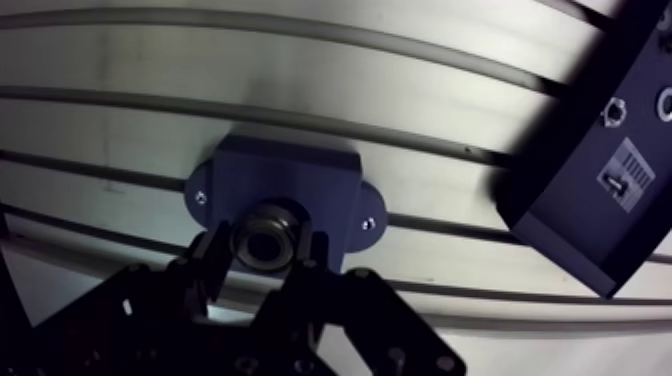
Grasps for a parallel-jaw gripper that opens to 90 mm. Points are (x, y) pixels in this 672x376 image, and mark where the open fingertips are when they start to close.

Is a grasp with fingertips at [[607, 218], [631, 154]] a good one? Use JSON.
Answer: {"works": true}

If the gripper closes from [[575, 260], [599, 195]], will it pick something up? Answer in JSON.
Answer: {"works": false, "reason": "misses"}

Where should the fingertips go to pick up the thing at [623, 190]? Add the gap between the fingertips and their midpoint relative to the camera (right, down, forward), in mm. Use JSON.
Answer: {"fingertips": [[608, 205], [625, 166]], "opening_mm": 30, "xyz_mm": [189, -8, 202]}

